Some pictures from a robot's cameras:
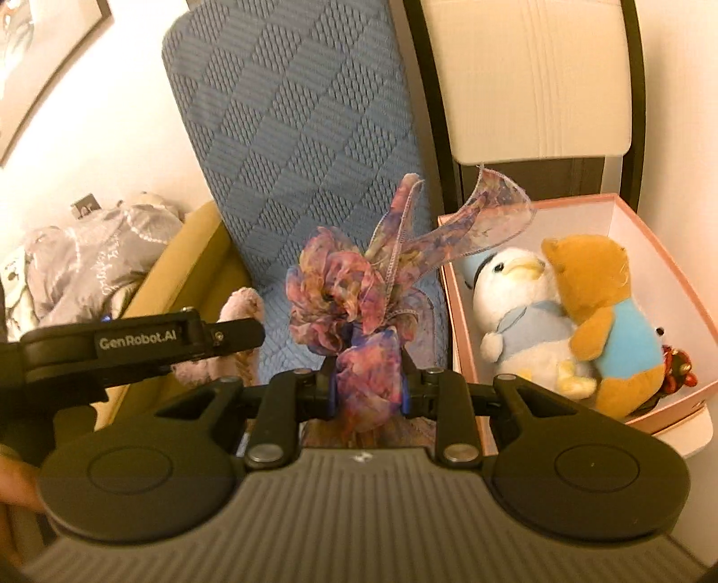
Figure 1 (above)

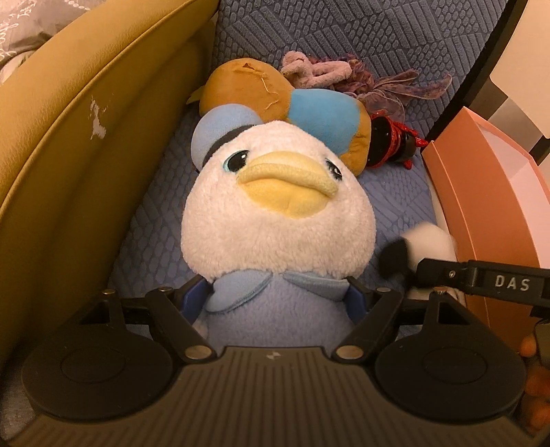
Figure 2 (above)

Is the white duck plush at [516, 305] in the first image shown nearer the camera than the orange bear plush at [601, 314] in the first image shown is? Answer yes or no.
No.
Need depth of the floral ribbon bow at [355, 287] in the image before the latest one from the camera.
0.12 m.
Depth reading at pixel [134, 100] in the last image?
0.17 m.
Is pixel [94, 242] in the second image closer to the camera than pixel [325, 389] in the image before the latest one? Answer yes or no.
No.
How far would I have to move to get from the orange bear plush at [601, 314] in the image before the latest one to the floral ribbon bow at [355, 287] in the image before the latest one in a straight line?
0.26 m.
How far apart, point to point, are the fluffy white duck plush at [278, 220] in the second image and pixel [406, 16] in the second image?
0.32 m.
